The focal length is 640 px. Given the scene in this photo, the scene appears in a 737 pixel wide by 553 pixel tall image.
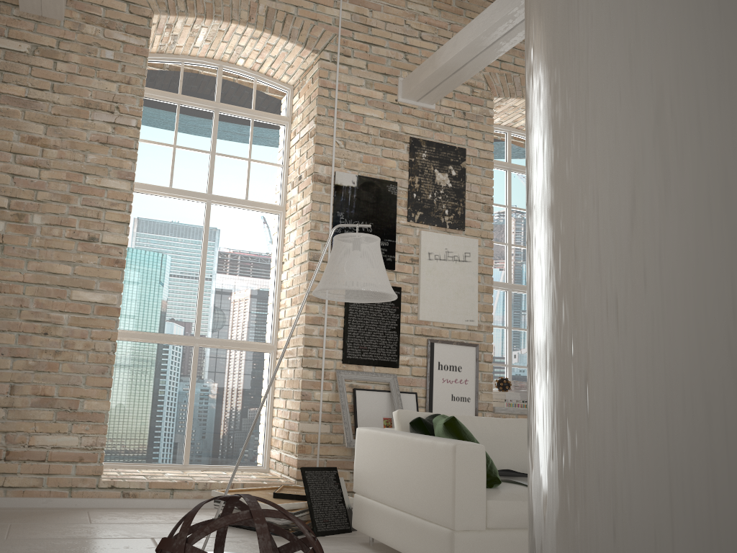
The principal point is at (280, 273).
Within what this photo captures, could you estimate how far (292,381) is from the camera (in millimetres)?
5219

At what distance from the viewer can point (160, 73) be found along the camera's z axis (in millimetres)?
5760

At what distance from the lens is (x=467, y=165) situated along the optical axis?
19.2 feet

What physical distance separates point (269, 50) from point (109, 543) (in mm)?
4130

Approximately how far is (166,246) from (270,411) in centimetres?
169

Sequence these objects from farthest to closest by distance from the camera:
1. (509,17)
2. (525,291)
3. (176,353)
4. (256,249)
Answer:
(525,291) → (256,249) → (176,353) → (509,17)

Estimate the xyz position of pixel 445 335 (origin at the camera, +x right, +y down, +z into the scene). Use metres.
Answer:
(1.42, 0.54, 5.51)

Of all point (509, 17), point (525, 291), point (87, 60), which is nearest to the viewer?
point (509, 17)

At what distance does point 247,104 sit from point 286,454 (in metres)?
3.16

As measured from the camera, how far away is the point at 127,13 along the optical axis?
5.02m

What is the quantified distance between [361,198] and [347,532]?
2.66 metres

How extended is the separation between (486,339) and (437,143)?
1800 millimetres

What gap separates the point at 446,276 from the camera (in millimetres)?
5573

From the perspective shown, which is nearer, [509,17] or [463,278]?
[509,17]

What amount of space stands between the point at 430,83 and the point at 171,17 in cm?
221

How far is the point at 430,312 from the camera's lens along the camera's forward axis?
5466mm

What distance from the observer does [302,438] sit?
4956 millimetres

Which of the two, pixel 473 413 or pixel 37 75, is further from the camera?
pixel 473 413

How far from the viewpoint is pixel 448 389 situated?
5435mm

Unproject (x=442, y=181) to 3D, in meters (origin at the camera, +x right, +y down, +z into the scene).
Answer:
(1.46, -0.82, 5.73)

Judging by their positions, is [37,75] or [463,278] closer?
[37,75]

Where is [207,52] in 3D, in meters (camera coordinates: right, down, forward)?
(-0.65, -1.99, 5.78)

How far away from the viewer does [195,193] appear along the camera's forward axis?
222 inches
